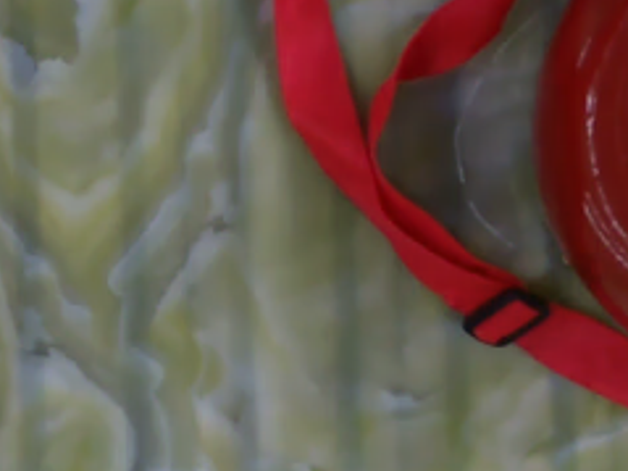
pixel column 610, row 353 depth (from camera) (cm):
46.3
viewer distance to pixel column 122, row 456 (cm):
44.5
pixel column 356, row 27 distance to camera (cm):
45.4
